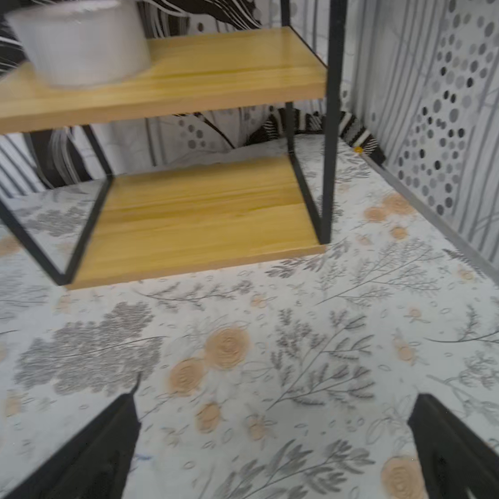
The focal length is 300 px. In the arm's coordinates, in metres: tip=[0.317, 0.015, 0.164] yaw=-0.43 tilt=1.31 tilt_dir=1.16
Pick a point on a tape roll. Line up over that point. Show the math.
Tape roll: at (82, 43)
Spot straight below the gripper: below the picture
Error right in the picture ≈ -0.142 m
Error up in the picture ≈ 0.221 m
Picture right, in the arm's axes = (cos(yaw), sin(yaw)) = (cos(-0.43), sin(-0.43)) = (0.909, -0.417)
Picture up, in the arm's axes = (-sin(yaw), cos(yaw)) = (0.417, 0.909)
Move = error right × picture right + error up × picture up = -0.142 × (0.909, -0.417) + 0.221 × (0.417, 0.909) = (-0.037, 0.260) m
Target = tip + move = (0.317, 0.015) + (-0.037, 0.260) = (0.280, 0.275) m
Distance to move = √((-0.037)² + 0.260²) = 0.263 m
Lined up to begin with (within 0.02 m)? 0.263 ≥ 0.02, so no
